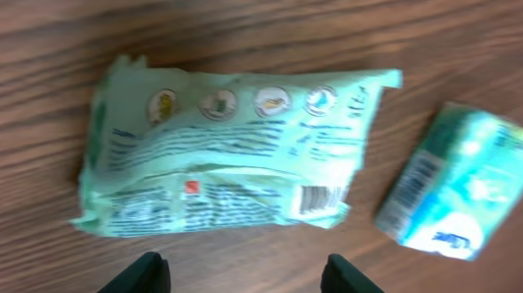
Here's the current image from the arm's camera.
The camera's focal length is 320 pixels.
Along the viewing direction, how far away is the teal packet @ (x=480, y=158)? 147 mm.
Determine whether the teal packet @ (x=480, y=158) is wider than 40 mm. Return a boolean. True
